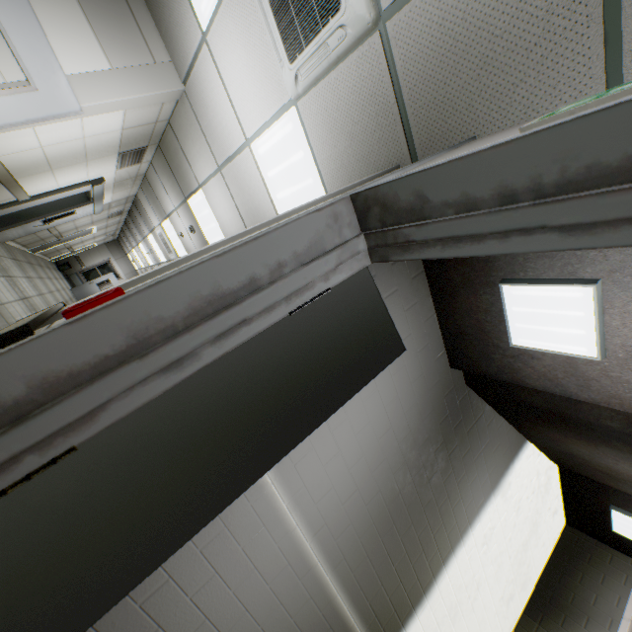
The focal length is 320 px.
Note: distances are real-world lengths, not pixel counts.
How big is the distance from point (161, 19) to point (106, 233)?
13383 millimetres

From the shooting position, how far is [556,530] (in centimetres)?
504

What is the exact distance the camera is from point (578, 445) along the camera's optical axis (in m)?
3.14

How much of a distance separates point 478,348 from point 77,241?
15.9m

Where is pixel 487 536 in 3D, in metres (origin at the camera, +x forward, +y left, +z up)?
(3.69, -2.00, -2.58)

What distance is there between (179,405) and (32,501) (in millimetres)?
333

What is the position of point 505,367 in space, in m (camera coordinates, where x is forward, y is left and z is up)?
(2.47, -1.48, -0.41)

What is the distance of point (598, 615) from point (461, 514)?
3.09m

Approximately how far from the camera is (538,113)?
1.52 m

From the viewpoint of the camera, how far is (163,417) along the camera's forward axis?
81cm

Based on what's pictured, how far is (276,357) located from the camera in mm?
967

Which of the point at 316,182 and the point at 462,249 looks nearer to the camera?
the point at 462,249

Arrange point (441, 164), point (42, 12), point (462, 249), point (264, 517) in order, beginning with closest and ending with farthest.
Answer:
1. point (441, 164)
2. point (462, 249)
3. point (264, 517)
4. point (42, 12)

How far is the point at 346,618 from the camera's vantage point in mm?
2455

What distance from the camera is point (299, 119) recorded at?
275 cm

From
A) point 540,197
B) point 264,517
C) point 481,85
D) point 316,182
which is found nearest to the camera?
point 540,197

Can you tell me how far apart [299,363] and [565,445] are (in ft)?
12.6

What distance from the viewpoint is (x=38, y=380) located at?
66 cm

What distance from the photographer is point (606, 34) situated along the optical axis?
1255mm

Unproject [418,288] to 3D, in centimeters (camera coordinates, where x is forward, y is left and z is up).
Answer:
(257, -83, 22)

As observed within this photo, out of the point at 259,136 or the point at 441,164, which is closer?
the point at 441,164

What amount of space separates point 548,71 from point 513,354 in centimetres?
172
